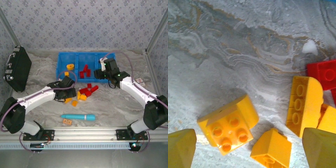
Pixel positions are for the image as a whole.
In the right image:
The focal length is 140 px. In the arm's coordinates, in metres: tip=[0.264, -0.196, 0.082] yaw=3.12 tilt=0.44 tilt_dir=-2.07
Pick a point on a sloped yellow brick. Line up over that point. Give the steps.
Sloped yellow brick: pixel (271, 148)
Where the gripper would land: (242, 122)
Gap right in the image: about 0.033 m
Gap up in the image: about -0.034 m
Image right, in the arm's axes = (cos(yaw), sin(yaw)) = (cos(3.12), sin(3.12)) = (-1.000, 0.022)
Image up, in the arm's axes = (-sin(yaw), cos(yaw)) = (-0.022, -1.000)
Move = gap right * image right + gap up * image up = 0.033 * (-1.000, 0.022) + (-0.034) * (-0.022, -1.000) = (-0.032, 0.035) m
Target = tip + move = (0.264, -0.196) + (-0.032, 0.035) = (0.232, -0.161) m
Length of the move = sqrt((-0.032)^2 + 0.035^2) = 0.047 m
Lined up to begin with (within 0.02 m)? 0.047 >= 0.02, so no
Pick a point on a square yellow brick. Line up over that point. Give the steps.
Square yellow brick: pixel (228, 124)
Where the gripper would land: (242, 122)
Gap right in the image: about -0.011 m
Gap up in the image: about 0.000 m
Image right, in the arm's axes = (cos(yaw), sin(yaw)) = (cos(3.12), sin(3.12)) = (-1.000, 0.022)
Image up, in the arm's axes = (-sin(yaw), cos(yaw)) = (-0.022, -1.000)
Move = gap right * image right + gap up * image up = -0.011 * (-1.000, 0.022) + 0.000 * (-0.022, -1.000) = (0.011, 0.000) m
Target = tip + move = (0.264, -0.196) + (0.011, 0.000) = (0.275, -0.196) m
Length of the move = sqrt(0.011^2 + 0.000^2) = 0.011 m
Lined up to begin with (within 0.02 m)? 0.011 < 0.02, so yes
